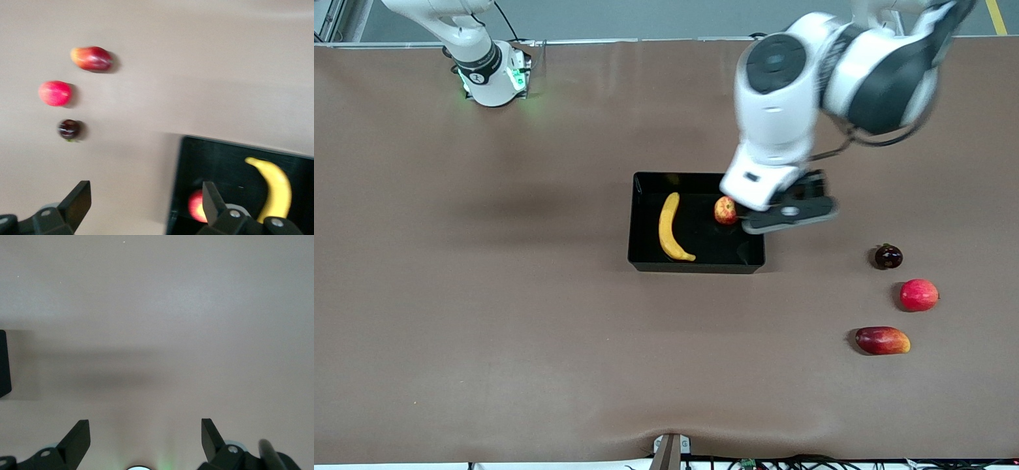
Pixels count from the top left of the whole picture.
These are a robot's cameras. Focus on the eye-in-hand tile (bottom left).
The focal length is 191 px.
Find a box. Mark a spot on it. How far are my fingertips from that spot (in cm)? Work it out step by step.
Where the fingertips would meet: pixel (145, 422), depth ≈ 16.4 cm
Box: pixel (2, 362), depth ≈ 63.1 cm
Ahead = object depth - fingertip depth = 63.1 - 16.4 = 46.7 cm
Right of the fingertips ≈ -51.1 cm
Down from the fingertips ≈ -2.9 cm
Distance = √(ahead² + right² + down²) = √(46.7² + (-51.1)² + (-2.9)²) = 69.3 cm
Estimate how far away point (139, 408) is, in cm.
67.8
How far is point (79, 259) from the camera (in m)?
0.597
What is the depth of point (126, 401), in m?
0.675
